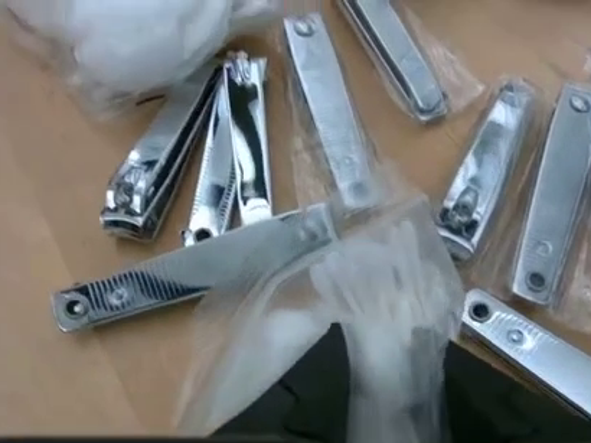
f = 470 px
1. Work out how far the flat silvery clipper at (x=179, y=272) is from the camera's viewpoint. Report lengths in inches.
About 5.0 inches from the camera.
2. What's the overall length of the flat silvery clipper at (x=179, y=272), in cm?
Roughly 8.0 centimetres.
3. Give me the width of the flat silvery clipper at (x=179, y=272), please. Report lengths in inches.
Around 0.5 inches, I'd say.
